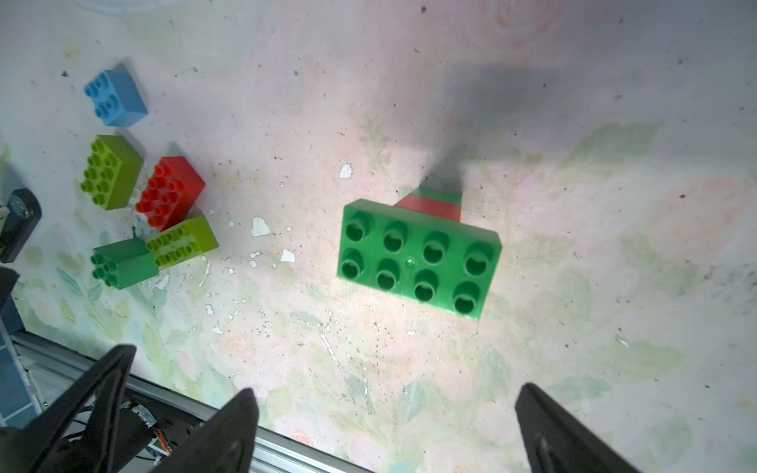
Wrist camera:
Prompt: What advance is still needed to bring the fingertips level with the half-built spoon?
Response: 26mm

Prompt: Along the tool's up/down axis, how far is the half-built spoon from the gripper's pointing line?
(a) 40mm down
(b) 40mm up
Response: b

Prompt: Which way is the half-built spoon from the fingertips, left or right, and how far?
Response: 13mm to the right

